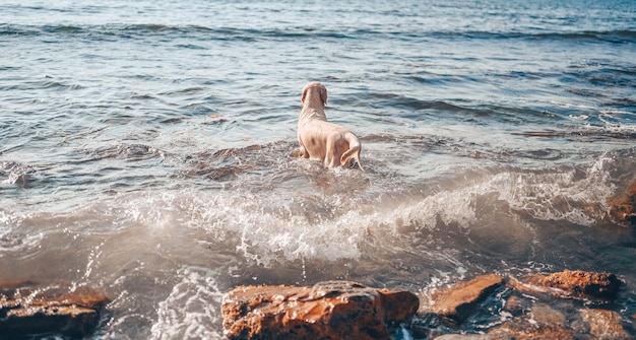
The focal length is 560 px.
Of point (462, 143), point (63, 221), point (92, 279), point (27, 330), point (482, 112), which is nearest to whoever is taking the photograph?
point (27, 330)

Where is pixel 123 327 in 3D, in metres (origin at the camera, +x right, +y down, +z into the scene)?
(-1.41, 1.14, 4.06)

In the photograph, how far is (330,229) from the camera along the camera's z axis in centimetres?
561

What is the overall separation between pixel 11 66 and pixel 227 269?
12.0m

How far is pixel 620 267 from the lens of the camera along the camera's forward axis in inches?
205

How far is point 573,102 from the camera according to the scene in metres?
12.6

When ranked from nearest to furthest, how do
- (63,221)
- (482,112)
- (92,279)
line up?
(92,279)
(63,221)
(482,112)

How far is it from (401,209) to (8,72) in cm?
1128

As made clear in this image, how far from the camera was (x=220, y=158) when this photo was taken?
8039 millimetres

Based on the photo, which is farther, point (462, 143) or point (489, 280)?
point (462, 143)

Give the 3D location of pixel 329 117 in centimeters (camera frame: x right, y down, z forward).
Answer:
(23, -104, 1097)

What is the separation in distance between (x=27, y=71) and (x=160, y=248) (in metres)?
10.5

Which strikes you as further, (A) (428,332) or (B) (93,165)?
(B) (93,165)

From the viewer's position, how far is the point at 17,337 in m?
3.80

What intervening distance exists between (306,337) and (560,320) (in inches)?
78.3

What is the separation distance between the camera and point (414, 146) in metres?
8.91

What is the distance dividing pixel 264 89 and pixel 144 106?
10.1 ft

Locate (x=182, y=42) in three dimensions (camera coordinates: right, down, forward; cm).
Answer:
(-487, -460, 2009)

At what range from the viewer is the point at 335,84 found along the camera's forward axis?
13.9m

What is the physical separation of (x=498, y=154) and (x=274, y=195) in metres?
3.76

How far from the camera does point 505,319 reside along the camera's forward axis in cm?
424

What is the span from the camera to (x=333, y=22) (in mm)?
28484

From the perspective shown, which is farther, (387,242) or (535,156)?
(535,156)
